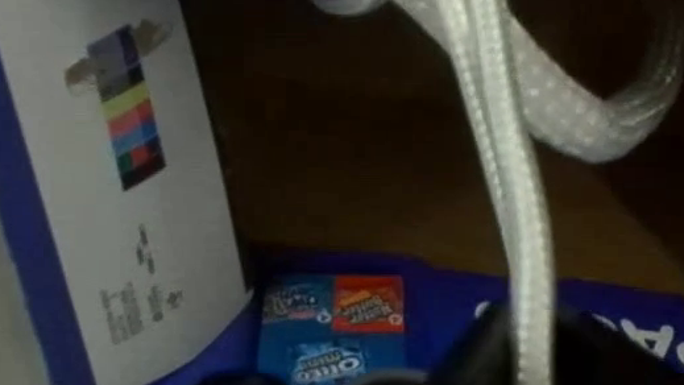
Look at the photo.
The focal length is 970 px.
Q: Of the surface at (403, 148) and the surface at (28, 63), which one is farther from the camera?
A: surface at (403, 148)
Q: is the open box at pixel (98, 123) further away than 53 centimetres from cam
True or false?
A: False
Q: Between the open box at pixel (98, 123) and the surface at (403, 148), what's the distance (cm)? Just the number.
A: 23
Q: Estimate depth: the surface at (71, 285). Measure in cm. Just the number.
A: 24
Q: The surface at (37, 7) to the surface at (71, 285), how far (cm)? Just the number.
A: 7
Q: Tell me how far it is between the surface at (398, 99) and the surface at (28, 63). Measure in cm. Just the number.
A: 26
Q: I need the depth offset of the surface at (398, 99) relative to the surface at (179, 92), please. Measure in cm. Just the number.
A: 19
